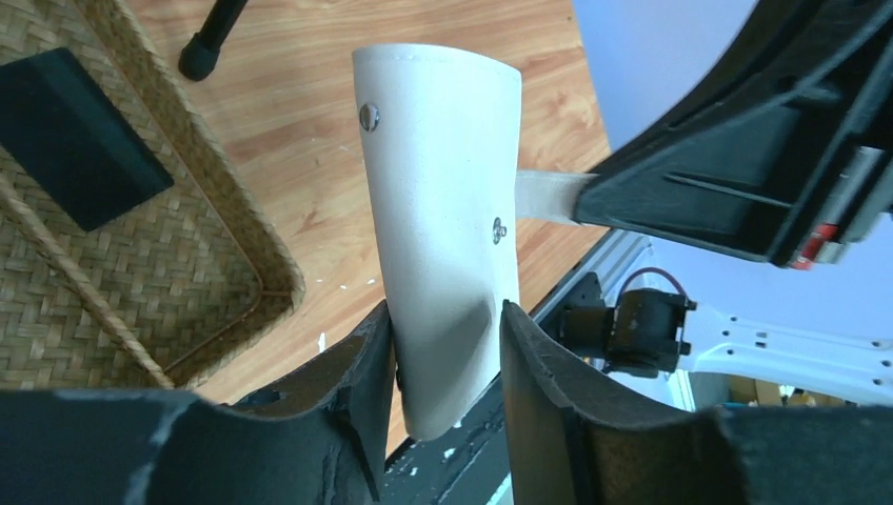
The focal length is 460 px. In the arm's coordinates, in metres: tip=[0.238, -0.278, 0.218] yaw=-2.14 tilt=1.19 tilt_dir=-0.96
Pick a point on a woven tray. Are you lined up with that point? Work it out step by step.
Woven tray: at (140, 299)
Where the gripper would land if it went straight down: (450, 310)
Gap right in the picture ~ -0.053 m
Gap up in the picture ~ 0.007 m
Picture right, in the arm's axes = (cos(yaw), sin(yaw)) = (cos(-2.14), sin(-2.14)) = (-0.539, -0.842)
Picture up, in the arm's axes = (-sin(yaw), cos(yaw)) = (0.842, -0.539)
Move = gap right * picture right + gap up * picture up = -0.053 * (-0.539, -0.842) + 0.007 * (0.842, -0.539) = (0.034, 0.041) m
Target = tip + move = (0.238, -0.278) + (0.034, 0.041) = (0.272, -0.237) m
Distance to move = sqrt(0.034**2 + 0.041**2) = 0.053 m
Lined up (within 0.02 m)? 0.053 >= 0.02, so no
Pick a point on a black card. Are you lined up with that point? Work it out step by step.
Black card: at (70, 139)
Where the gripper would land if it went straight down: (450, 310)
Gap right in the picture ~ -0.094 m
Gap up in the picture ~ 0.089 m
Picture right, in the arm's axes = (cos(yaw), sin(yaw)) = (cos(-2.14), sin(-2.14)) = (-0.539, -0.842)
Picture up, in the arm's axes = (-sin(yaw), cos(yaw)) = (0.842, -0.539)
Move = gap right * picture right + gap up * picture up = -0.094 * (-0.539, -0.842) + 0.089 * (0.842, -0.539) = (0.126, 0.031) m
Target = tip + move = (0.238, -0.278) + (0.126, 0.031) = (0.364, -0.247) m
Distance to move = sqrt(0.126**2 + 0.031**2) = 0.130 m
Lined up (within 0.02 m)? 0.130 >= 0.02, so no
